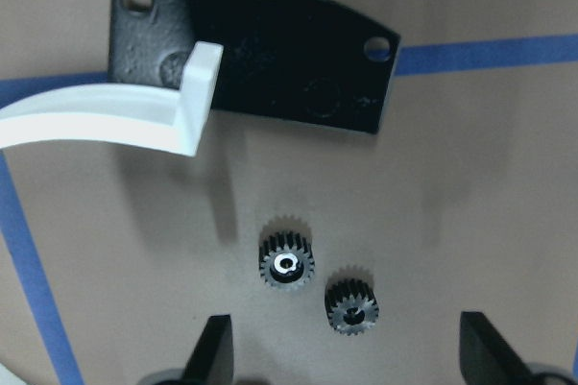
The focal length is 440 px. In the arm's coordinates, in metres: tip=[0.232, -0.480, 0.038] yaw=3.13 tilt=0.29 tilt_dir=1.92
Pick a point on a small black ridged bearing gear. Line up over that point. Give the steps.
Small black ridged bearing gear: pixel (284, 256)
Where the gripper would land: (327, 263)
Gap right in the picture ≈ -0.019 m
Gap up in the picture ≈ 0.011 m
Picture right, in the arm's axes = (cos(yaw), sin(yaw)) = (cos(3.13), sin(3.13)) = (-1.000, 0.012)
Picture up, in the arm's axes = (-sin(yaw), cos(yaw)) = (-0.012, -1.000)
Move = gap right * picture right + gap up * picture up = -0.019 * (-1.000, 0.012) + 0.011 * (-0.012, -1.000) = (0.019, -0.011) m
New position = tip + move = (0.232, -0.480) + (0.019, -0.011) = (0.251, -0.491) m
Length of the move = sqrt(0.019^2 + (-0.011)^2) = 0.022 m
Lined up already (within 0.02 m)? 0.022 >= 0.02, so no
